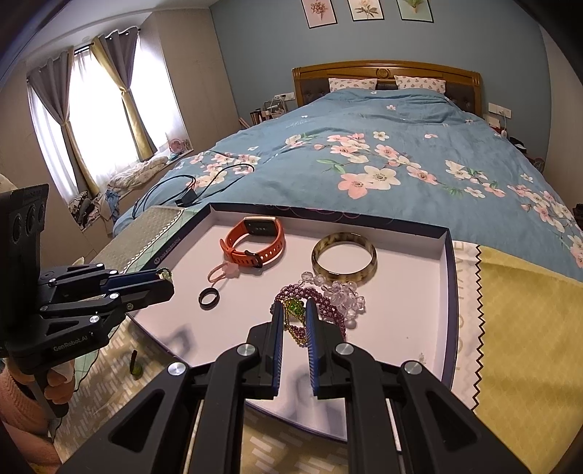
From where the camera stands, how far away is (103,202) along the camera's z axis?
4.622 feet

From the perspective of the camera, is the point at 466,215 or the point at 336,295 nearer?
the point at 336,295

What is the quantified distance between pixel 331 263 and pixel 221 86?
9.594ft

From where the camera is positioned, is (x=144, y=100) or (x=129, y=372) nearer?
(x=129, y=372)

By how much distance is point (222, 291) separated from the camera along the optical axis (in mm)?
211

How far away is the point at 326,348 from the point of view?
83 mm

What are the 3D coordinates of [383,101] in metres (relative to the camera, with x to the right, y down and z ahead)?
(0.658, -1.088, 1.250)

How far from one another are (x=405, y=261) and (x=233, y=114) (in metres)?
2.96

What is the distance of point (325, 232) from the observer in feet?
0.78

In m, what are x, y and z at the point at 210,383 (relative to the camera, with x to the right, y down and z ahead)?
(-0.027, 0.043, 0.060)

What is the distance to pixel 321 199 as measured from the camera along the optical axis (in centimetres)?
42.4

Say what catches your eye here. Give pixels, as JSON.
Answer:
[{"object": "green-stoned gold chain", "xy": [296, 310]}]

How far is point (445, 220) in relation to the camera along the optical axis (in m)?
0.32

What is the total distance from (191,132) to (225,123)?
53.1cm

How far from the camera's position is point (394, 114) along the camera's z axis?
1.02m

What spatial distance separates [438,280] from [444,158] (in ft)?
2.15

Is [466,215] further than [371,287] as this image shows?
Yes

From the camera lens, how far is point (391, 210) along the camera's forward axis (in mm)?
368
